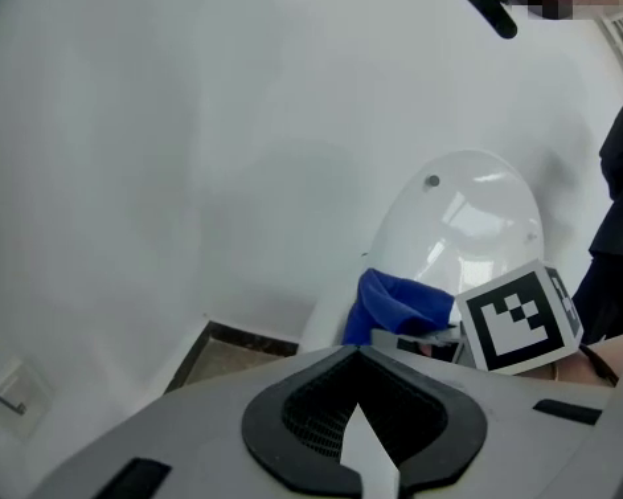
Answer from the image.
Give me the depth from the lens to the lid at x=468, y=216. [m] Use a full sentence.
Along the camera's viewing axis, the lid at x=468, y=216 is 0.24 m out.
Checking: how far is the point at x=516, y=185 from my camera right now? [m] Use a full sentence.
Looking through the camera, the point at x=516, y=185 is about 0.22 m away.
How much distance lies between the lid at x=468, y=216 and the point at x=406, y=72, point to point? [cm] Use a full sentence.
The estimated distance from the point at x=406, y=72 to the lid at x=468, y=216 is 48 cm.
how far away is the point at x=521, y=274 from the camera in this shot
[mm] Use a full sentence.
Looking through the camera, the point at x=521, y=274 is about 87 mm away.
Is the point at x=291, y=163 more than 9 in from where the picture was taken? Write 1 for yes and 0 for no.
1
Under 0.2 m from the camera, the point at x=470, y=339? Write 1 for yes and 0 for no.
1
